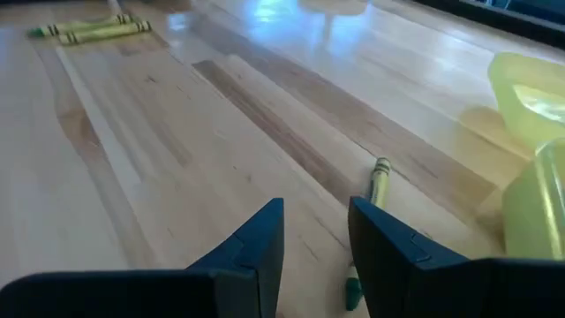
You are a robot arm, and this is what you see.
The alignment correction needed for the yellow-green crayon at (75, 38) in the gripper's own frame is 0.206 metres to the left and 0.068 metres up.
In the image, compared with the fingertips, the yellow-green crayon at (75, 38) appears higher.
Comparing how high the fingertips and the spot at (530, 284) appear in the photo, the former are higher.
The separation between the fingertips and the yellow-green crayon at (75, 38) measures 0.286 metres.
